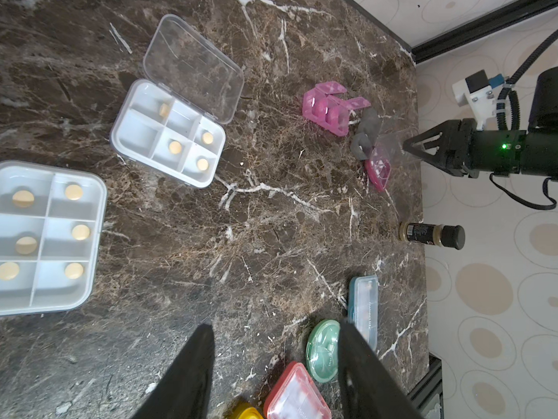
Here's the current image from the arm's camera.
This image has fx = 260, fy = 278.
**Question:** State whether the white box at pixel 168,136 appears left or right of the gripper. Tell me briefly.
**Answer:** Left, I think.

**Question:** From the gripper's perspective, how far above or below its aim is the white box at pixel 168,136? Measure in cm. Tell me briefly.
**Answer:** Roughly 2.1 centimeters up.

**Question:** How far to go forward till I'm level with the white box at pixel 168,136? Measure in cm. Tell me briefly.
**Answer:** 17.7 centimeters more.

